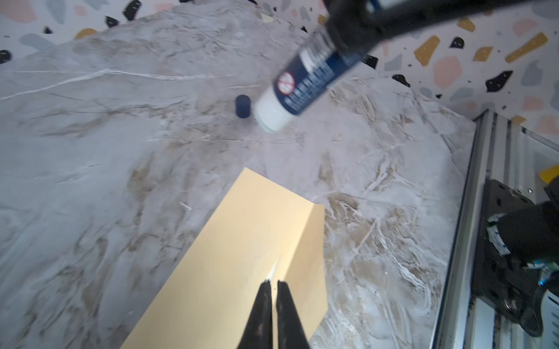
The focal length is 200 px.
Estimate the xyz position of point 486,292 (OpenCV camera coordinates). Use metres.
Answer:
(0.255, 0.122, 0.236)

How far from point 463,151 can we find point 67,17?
2.524 ft

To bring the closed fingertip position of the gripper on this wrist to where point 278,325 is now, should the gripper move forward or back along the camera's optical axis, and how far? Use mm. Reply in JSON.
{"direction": "back", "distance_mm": 26}

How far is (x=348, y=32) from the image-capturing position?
0.076 m

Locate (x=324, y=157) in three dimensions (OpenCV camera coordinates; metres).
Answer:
(0.077, -0.038, 0.311)

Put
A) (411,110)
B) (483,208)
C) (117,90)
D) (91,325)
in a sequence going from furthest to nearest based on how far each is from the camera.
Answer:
1. (411,110)
2. (117,90)
3. (483,208)
4. (91,325)

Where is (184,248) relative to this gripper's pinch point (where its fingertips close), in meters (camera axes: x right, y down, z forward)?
(-0.102, 0.018, 0.128)

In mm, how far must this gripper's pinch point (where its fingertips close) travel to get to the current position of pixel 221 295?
137

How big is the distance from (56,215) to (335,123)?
0.403 meters

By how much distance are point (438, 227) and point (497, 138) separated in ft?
0.925

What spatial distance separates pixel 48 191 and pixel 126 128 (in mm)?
112

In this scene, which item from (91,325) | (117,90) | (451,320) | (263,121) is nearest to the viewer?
(263,121)

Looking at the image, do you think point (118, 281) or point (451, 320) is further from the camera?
point (451, 320)

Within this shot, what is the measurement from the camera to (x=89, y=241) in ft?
0.698

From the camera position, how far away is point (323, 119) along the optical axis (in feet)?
1.155

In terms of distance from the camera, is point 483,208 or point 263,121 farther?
point 483,208

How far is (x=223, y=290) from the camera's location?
207 millimetres

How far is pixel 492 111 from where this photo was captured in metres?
0.433

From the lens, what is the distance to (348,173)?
302mm

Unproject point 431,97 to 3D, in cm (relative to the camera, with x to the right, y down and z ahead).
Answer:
(38.6, -19.9, 48.3)

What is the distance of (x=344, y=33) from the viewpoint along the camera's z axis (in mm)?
77

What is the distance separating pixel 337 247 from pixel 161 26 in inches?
21.33

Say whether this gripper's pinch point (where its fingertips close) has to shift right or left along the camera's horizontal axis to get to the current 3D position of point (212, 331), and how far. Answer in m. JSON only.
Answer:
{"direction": "left", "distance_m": 0.061}

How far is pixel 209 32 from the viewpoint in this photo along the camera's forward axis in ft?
1.433

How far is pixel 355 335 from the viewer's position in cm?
20.5

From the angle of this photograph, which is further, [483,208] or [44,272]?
[483,208]

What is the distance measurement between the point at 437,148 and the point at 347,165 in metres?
0.192
